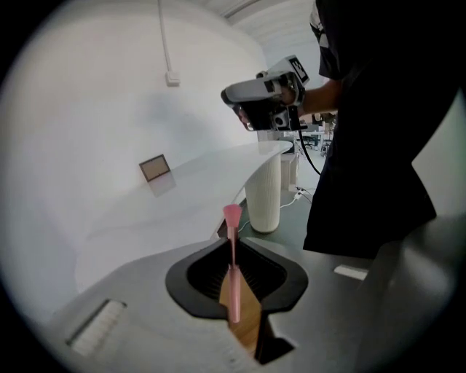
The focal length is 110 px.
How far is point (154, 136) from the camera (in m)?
0.546
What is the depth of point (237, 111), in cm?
17.9
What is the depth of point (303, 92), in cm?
15.1
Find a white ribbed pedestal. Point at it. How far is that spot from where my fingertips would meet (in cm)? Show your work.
Where the fingertips would meet: pixel (240, 234), depth ≈ 11.0 cm
White ribbed pedestal: pixel (263, 186), depth ≈ 67.6 cm
Forward = object depth - fingertip depth = 67.6 - 11.0 = 56.6 cm
Right of the fingertips ≈ 18.0 cm
Down from the fingertips ≈ -3.8 cm
Total distance = √(forward² + right² + down²) = √(56.6² + 18.0² + (-3.8)²) = 59.5 cm
